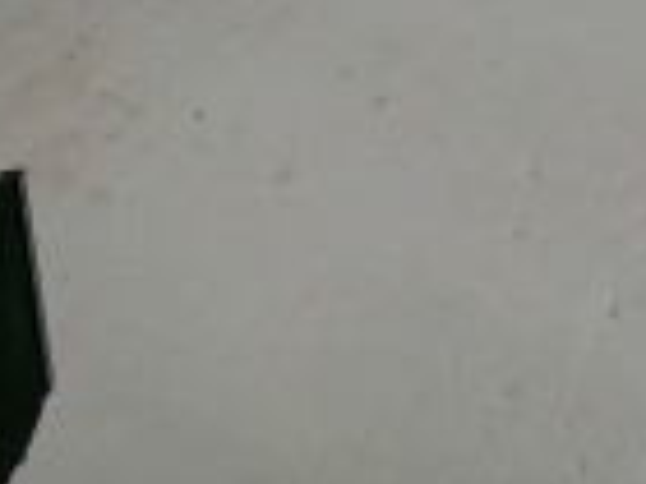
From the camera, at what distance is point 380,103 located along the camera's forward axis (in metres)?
0.245

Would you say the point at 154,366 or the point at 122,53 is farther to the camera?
the point at 122,53

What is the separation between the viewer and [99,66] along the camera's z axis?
0.265 m

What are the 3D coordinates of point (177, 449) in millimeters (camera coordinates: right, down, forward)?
(-27, 38, 185)

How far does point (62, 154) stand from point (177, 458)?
92 millimetres

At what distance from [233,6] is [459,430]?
146 millimetres

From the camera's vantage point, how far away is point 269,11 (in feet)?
0.901

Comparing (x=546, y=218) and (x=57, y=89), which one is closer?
(x=546, y=218)

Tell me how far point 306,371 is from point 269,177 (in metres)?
0.055

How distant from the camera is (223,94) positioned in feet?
0.829

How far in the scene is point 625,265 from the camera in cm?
20.4

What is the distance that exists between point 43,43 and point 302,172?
0.091 metres

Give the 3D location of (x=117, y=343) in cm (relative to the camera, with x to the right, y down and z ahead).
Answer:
(-4.1, 2.1, 20.3)

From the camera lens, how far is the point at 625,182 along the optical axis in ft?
0.719

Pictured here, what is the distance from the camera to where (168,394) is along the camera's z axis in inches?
7.62

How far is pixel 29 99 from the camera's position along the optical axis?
0.850 ft

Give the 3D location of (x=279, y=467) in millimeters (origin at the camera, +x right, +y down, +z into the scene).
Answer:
(-8, 41, 180)

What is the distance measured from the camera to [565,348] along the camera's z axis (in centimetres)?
19.1

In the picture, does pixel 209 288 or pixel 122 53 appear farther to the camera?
pixel 122 53

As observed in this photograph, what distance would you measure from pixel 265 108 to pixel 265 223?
38 mm

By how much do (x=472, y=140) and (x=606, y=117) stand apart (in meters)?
0.032
